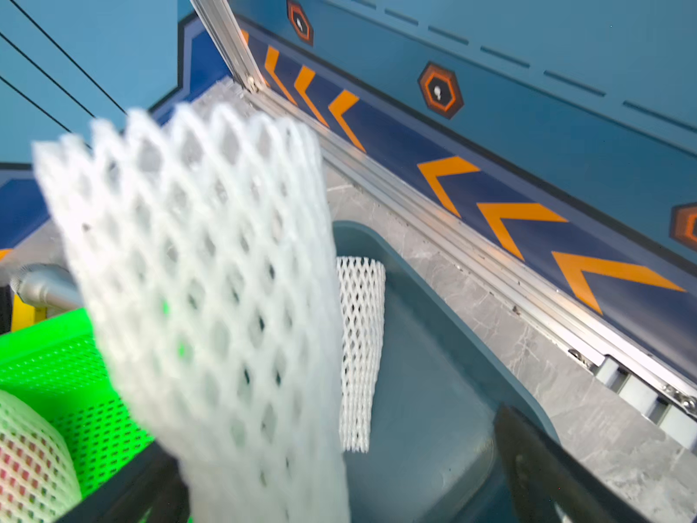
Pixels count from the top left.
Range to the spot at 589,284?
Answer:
270 millimeters.
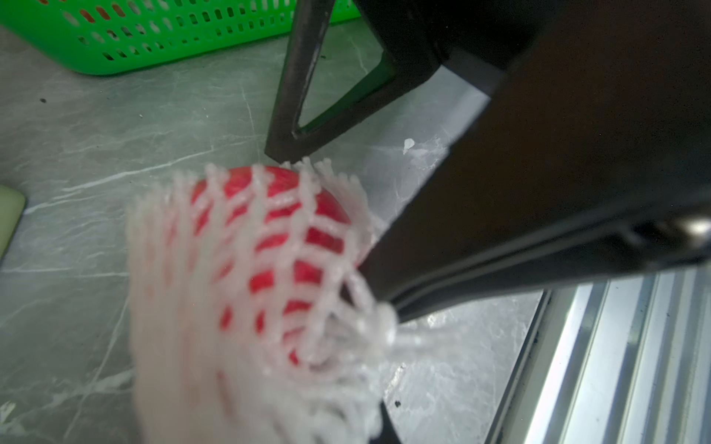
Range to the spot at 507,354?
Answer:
145 millimeters.
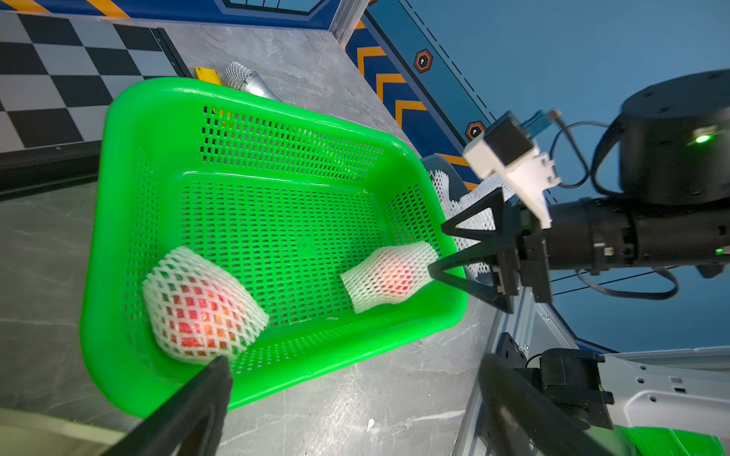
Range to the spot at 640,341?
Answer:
575 millimeters.
